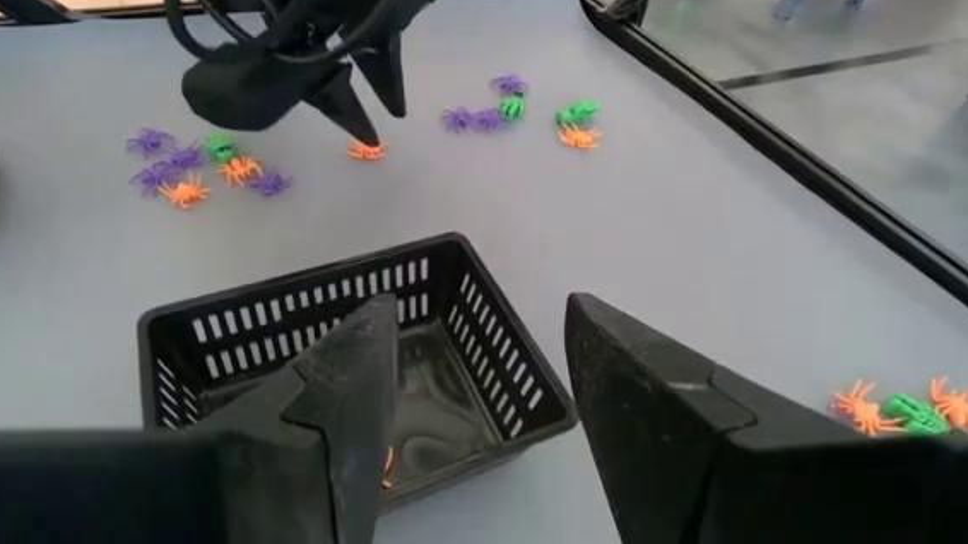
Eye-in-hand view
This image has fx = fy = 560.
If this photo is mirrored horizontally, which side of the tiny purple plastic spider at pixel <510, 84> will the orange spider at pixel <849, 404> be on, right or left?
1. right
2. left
2.
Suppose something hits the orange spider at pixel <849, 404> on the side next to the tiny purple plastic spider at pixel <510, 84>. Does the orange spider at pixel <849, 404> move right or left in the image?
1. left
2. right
2.
